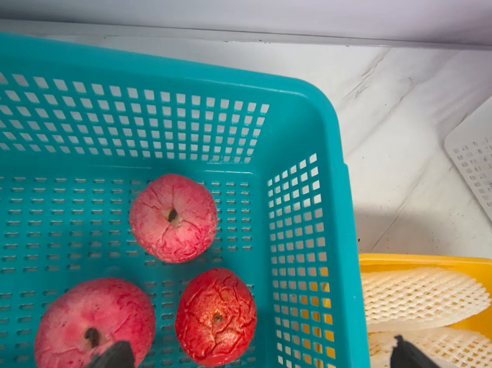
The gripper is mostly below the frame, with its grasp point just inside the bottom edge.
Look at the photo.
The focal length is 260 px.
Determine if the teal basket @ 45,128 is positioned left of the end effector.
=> yep
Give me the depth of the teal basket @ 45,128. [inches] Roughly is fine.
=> 8 inches
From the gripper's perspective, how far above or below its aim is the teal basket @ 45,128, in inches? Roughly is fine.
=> up 2 inches
